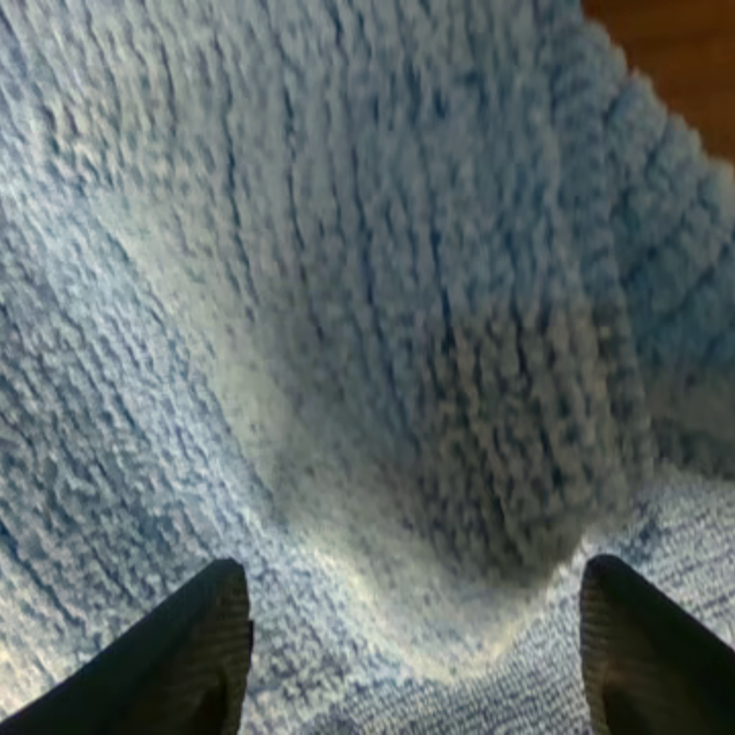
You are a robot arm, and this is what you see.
the cloth at x=272, y=288 distance (gripper tips) (inches): 2.1
